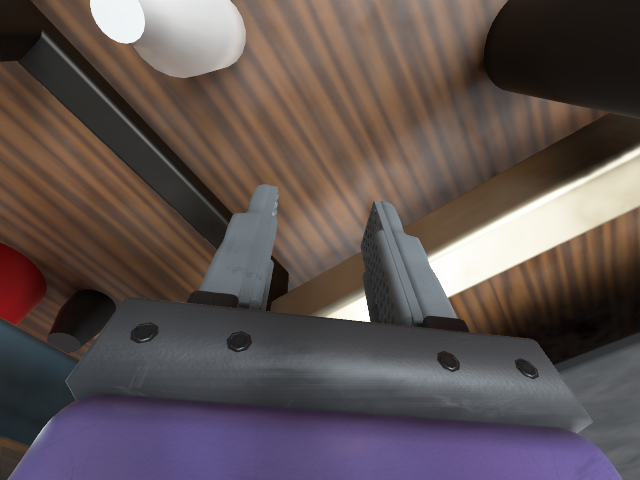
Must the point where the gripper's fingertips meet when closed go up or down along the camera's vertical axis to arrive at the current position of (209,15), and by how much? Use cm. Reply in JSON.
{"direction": "up", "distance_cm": 8.7}

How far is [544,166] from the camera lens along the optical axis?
0.616 ft

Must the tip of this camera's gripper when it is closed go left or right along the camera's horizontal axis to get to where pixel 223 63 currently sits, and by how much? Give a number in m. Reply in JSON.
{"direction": "left", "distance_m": 0.057}

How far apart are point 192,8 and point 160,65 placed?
28mm

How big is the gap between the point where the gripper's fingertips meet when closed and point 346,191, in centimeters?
12.9

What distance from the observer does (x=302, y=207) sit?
28.2 centimetres

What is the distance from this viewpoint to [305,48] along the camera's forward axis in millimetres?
215

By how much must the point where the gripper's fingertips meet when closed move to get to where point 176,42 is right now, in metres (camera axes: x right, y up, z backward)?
(-0.058, 0.068, 0.032)

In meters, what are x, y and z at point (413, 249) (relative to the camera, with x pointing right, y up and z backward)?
(0.035, -0.004, -0.115)

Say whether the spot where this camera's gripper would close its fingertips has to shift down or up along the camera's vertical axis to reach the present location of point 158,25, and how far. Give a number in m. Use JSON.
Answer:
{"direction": "up", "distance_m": 0.064}

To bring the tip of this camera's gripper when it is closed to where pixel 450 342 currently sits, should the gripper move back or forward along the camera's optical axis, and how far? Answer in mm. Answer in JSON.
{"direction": "back", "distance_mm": 85}

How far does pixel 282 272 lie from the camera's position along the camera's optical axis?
0.305 meters

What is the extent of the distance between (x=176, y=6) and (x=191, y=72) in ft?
0.104

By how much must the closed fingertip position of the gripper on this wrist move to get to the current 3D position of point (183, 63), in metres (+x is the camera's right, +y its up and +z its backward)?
(-0.062, 0.068, 0.017)

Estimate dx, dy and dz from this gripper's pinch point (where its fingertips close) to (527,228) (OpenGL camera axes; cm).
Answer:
(12.3, -0.4, -2.9)

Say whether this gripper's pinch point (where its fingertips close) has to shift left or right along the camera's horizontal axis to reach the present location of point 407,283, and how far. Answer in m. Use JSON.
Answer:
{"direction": "right", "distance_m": 0.027}

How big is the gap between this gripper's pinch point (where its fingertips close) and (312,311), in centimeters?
8.8

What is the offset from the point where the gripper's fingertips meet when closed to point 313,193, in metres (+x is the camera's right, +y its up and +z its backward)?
(-0.007, 0.031, -0.122)

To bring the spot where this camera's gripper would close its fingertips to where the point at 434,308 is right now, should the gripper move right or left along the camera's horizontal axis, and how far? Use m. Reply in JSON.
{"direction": "right", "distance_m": 0.033}

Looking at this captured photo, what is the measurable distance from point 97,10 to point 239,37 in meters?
0.107
